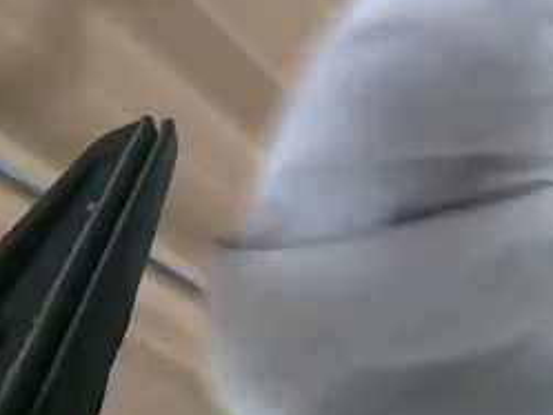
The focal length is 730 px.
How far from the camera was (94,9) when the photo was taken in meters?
0.765

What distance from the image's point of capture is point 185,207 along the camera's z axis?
97.7cm

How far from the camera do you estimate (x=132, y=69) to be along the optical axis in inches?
32.59

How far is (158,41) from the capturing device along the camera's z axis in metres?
0.820

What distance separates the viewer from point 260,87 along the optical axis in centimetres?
94.6

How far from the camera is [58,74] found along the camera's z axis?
813mm

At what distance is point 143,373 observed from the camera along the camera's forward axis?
3.667 feet

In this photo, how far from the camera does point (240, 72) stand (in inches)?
36.11

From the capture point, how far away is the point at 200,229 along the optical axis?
3.289ft
